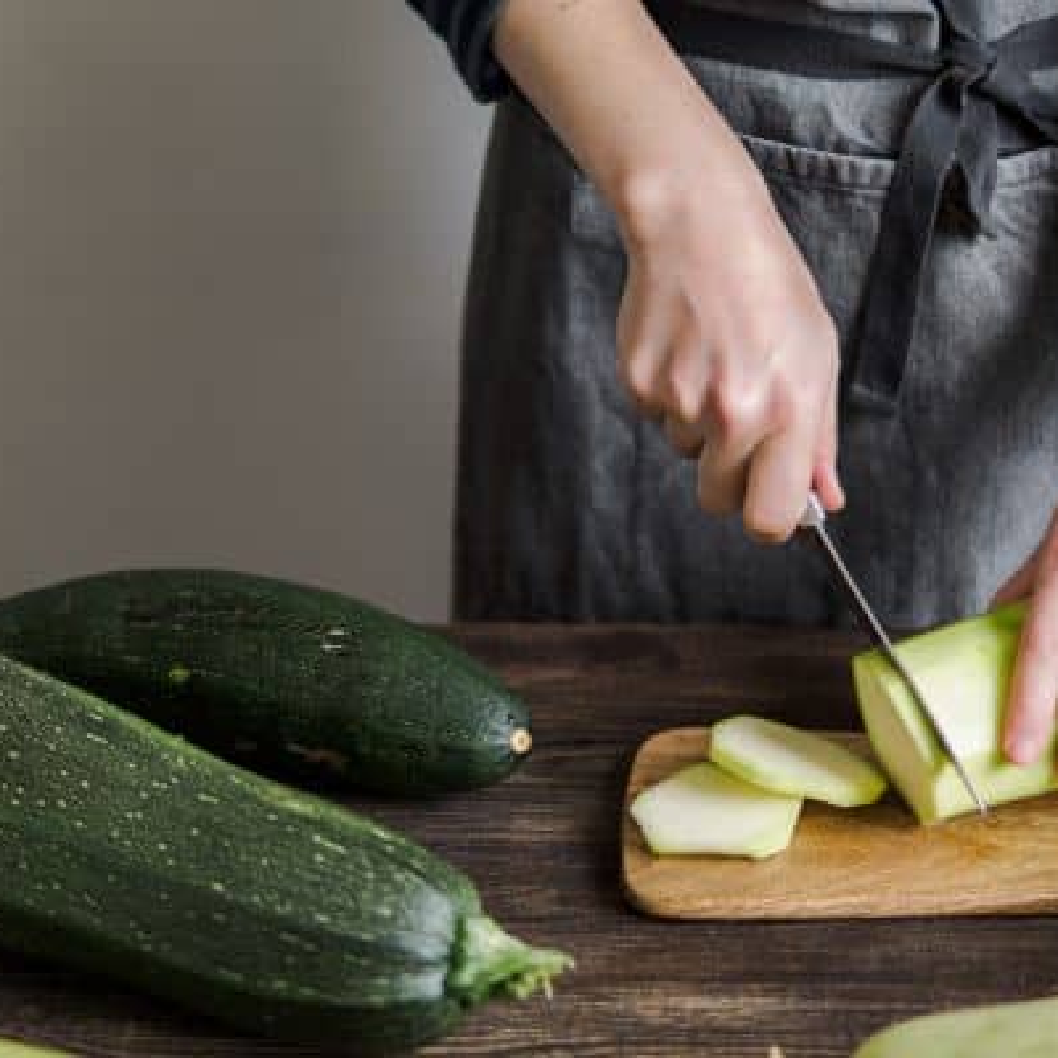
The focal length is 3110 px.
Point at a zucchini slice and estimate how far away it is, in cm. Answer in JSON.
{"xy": [794, 763], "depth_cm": 139.1}
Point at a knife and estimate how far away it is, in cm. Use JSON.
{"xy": [882, 636], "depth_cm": 138.9}
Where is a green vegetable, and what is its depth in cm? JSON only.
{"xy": [977, 720], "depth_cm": 136.4}
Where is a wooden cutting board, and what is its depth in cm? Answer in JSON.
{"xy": [956, 850], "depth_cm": 136.2}
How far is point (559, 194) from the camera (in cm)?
161.6
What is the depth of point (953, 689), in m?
1.368
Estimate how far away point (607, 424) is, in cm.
164.7
